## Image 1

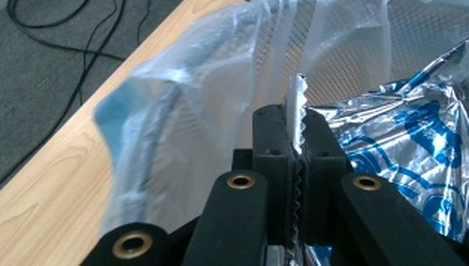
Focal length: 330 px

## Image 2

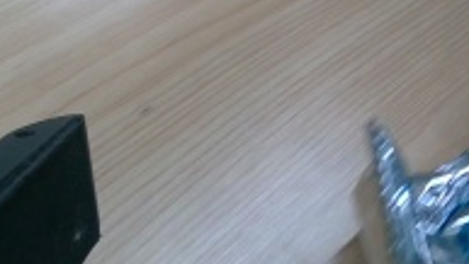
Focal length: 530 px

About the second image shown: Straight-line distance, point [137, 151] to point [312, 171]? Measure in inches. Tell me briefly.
Around 2 inches.
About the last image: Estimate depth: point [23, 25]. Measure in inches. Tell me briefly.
The depth is 8 inches.
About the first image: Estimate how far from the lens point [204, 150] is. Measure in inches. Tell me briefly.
I'd say 6 inches.
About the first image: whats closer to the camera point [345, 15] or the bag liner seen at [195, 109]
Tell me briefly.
The bag liner seen at [195, 109] is nearer the lens.
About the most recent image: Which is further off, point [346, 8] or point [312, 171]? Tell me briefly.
Point [346, 8] is the farther one.
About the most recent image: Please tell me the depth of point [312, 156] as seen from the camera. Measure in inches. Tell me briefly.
Roughly 7 inches.
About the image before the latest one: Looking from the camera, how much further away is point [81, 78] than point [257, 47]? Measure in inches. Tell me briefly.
Just about 43 inches.
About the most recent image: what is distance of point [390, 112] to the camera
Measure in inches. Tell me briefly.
7 inches, roughly.
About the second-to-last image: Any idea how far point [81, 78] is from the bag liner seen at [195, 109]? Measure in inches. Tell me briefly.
Roughly 49 inches.
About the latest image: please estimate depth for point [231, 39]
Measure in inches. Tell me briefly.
I'd say 8 inches.
